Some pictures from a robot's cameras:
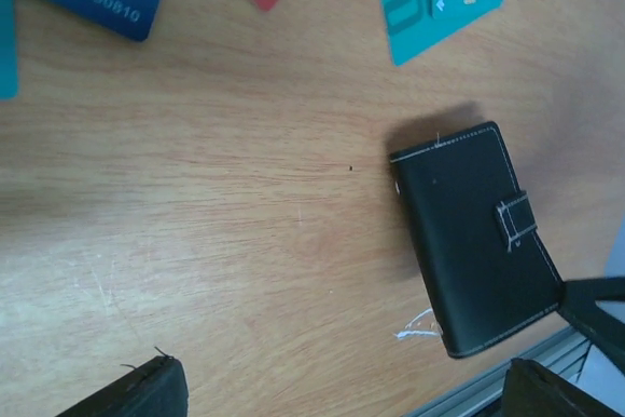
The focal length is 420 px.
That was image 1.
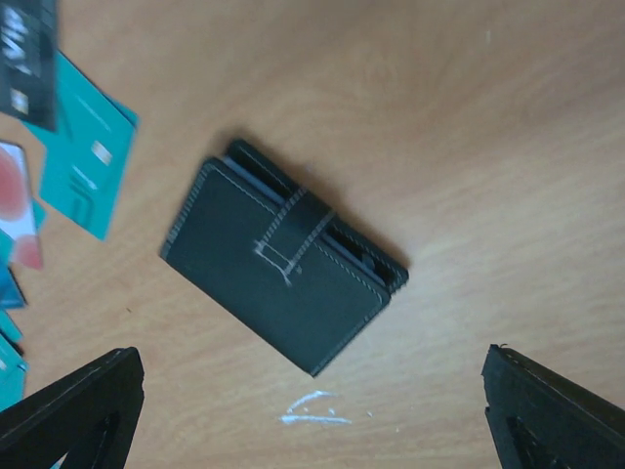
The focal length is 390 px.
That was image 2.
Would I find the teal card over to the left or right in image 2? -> left
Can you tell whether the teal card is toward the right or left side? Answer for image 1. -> right
